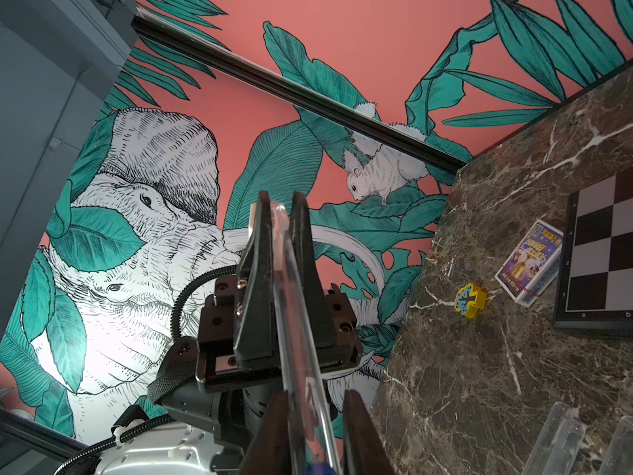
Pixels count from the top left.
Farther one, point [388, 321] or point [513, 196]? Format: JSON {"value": "point [388, 321]"}
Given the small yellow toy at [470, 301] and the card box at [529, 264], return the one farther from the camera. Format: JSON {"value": "small yellow toy"}
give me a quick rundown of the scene A black two-finger gripper is in the foreground with a long, clear pinkish item between its fingers. To the right, a brown veined stone surface holds a small yellow item, a colorful pack, part of a checkered board and some clear plastic pieces. Behind is a mural with green leaves and white line-drawn animals.
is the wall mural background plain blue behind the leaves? No, it's coral pink.
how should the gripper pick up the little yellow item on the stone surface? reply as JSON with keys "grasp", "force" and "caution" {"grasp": "pinch opposite sides from above", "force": "light", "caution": "free the jaws first and avoid bumping the colorful pack beside it"}
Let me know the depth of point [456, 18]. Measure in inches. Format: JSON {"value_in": 15.9}
